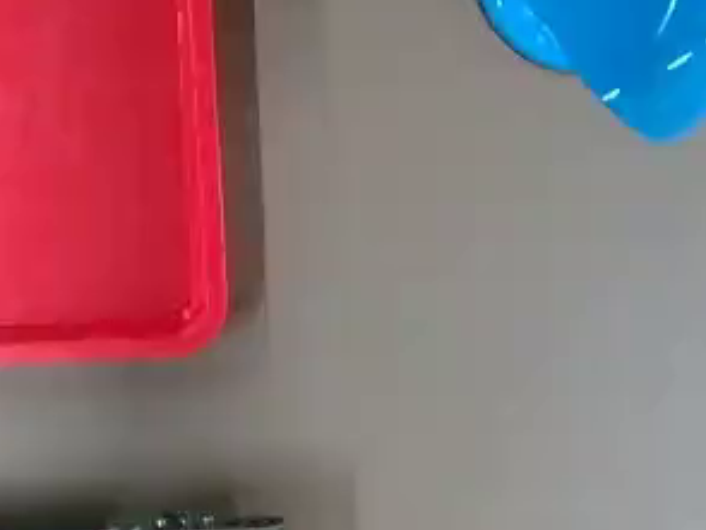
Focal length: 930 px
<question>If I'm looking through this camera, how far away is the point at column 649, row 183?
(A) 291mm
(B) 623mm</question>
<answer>B</answer>
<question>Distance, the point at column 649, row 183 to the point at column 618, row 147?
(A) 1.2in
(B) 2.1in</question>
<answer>A</answer>
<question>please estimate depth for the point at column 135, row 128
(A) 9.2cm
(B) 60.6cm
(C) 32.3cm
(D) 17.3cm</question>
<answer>B</answer>
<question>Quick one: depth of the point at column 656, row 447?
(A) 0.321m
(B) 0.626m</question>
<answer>B</answer>
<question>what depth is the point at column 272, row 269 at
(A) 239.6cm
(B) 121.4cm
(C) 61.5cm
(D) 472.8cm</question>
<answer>C</answer>
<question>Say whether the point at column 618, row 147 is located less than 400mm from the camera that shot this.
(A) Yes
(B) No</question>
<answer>B</answer>
